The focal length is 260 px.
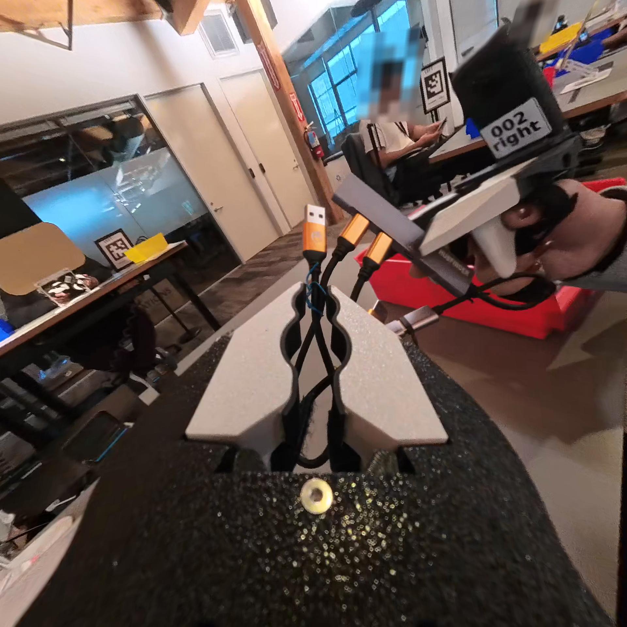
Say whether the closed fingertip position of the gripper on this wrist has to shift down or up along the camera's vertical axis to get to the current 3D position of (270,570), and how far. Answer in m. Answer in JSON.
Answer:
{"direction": "down", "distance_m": 0.056}

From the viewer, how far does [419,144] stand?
6.160 feet

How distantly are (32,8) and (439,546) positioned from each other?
4.751 m

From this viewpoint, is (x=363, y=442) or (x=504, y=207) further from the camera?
(x=504, y=207)

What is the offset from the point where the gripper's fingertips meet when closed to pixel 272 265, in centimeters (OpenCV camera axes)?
(-57.0, -65.4, 347.8)

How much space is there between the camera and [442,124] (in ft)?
5.974

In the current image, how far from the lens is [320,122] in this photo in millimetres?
4859

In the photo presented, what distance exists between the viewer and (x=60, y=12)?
266.4 cm

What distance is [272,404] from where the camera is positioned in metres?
0.071

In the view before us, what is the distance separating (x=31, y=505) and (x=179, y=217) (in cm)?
391.0

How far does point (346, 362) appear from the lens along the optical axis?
85 mm

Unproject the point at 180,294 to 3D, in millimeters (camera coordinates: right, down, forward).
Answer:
(-1964, -287, 3892)

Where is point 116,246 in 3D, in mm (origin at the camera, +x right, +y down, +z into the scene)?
(-1720, -587, 2300)

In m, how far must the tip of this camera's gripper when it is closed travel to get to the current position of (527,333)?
0.307

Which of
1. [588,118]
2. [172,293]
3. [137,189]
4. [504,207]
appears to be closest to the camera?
[504,207]

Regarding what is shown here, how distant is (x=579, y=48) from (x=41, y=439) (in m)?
4.356

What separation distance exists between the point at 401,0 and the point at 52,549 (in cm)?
780.1

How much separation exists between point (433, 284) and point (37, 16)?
459.3 cm

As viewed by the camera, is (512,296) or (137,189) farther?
(137,189)

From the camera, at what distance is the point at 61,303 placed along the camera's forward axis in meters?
1.363

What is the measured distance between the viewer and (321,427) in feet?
1.128

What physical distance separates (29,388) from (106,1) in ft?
13.562

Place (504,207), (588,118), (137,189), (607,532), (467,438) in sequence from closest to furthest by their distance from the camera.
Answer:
(467,438)
(504,207)
(607,532)
(588,118)
(137,189)

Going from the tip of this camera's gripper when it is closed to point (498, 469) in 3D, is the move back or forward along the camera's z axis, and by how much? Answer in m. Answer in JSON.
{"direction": "back", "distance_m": 0.094}

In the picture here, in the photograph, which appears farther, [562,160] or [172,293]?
[172,293]

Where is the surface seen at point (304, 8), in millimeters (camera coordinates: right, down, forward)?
(-125, -4260, 3672)

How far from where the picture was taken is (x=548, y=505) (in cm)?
20.0
